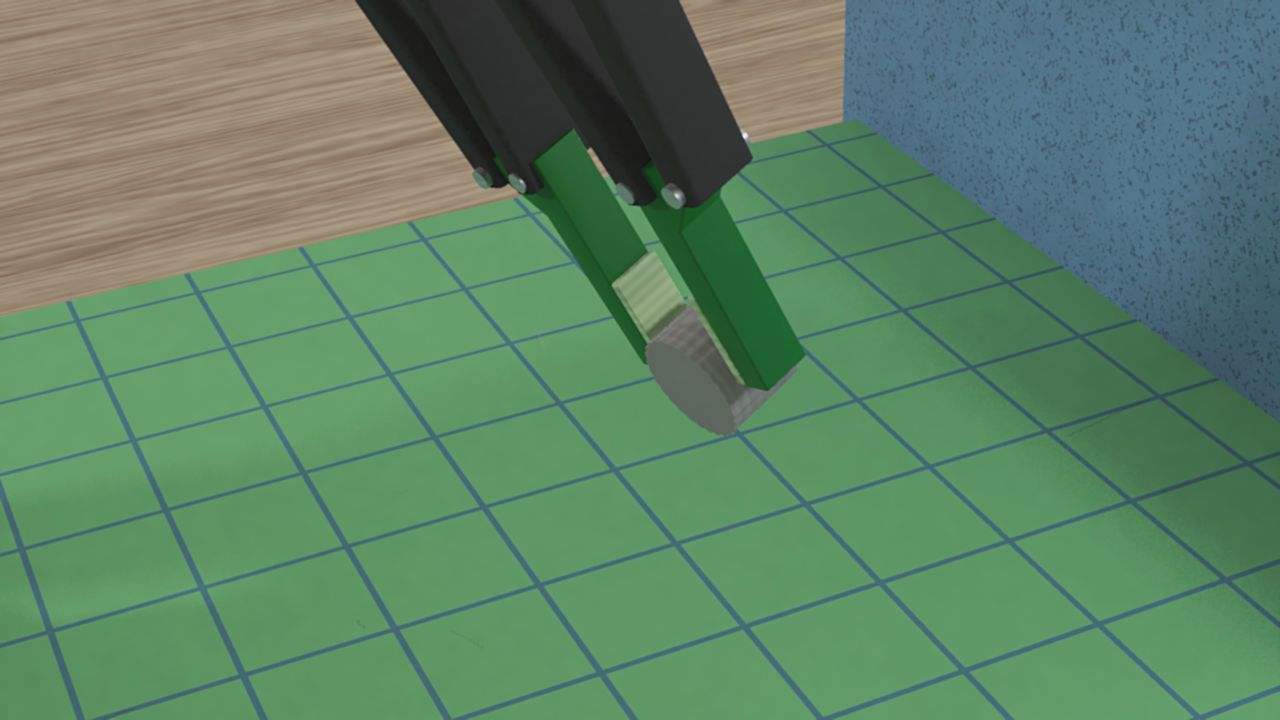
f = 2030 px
How far is point column 513, row 100 away from point column 1131, row 420? (Unit: mm) Return JSON.
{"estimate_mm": 346}
Checking: how far is point column 176, row 267 from my camera right now? (Unit: mm) Return JSON.
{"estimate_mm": 2522}
What's the camera's distance to point column 518, row 199? (Unit: mm) Return JSON.
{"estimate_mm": 827}
Which object has the greater depth, point column 1131, row 420 or point column 796, row 126? Return JSON.
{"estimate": "point column 796, row 126"}
Point column 796, row 126 to point column 176, row 267, how far? (Unit: mm) Return JSON.
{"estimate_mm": 873}
Is it point column 1116, row 471 or point column 66, row 142 that's farther from the camera? Return JSON.
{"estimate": "point column 66, row 142"}
